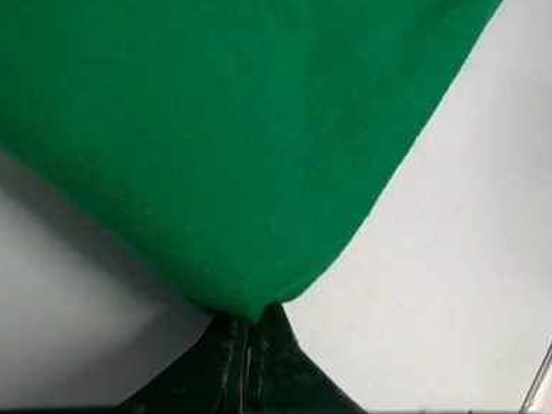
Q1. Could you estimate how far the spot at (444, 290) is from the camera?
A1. Its depth is about 23.2 centimetres.

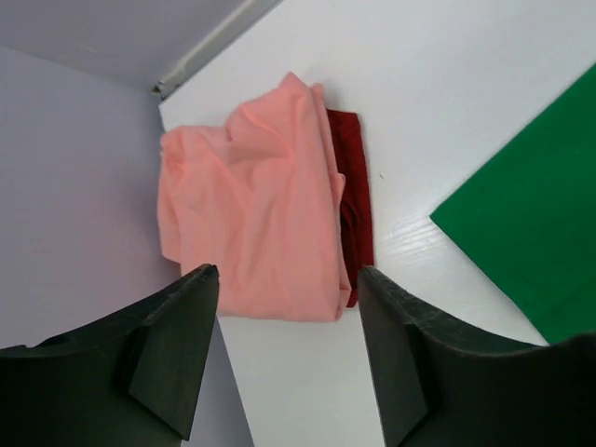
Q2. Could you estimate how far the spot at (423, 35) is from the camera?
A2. Its depth is about 34.2 centimetres.

